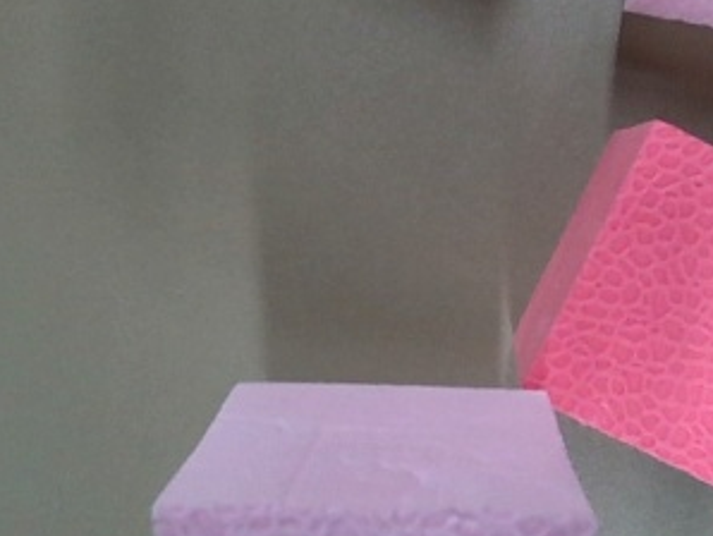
Input: whether the spot at 314,398 is farther from the viewer than the spot at 87,293
Output: No
Input: whether the spot at 651,357 is farther from the viewer than the spot at 604,111
Output: No
Input: whether the spot at 278,314 is farther from the viewer than the spot at 630,305
Output: Yes
Input: Any idea how far the spot at 651,357 is from the spot at 604,111? Tell me briefly.
Output: The actual distance between the spot at 651,357 and the spot at 604,111 is close to 80mm.
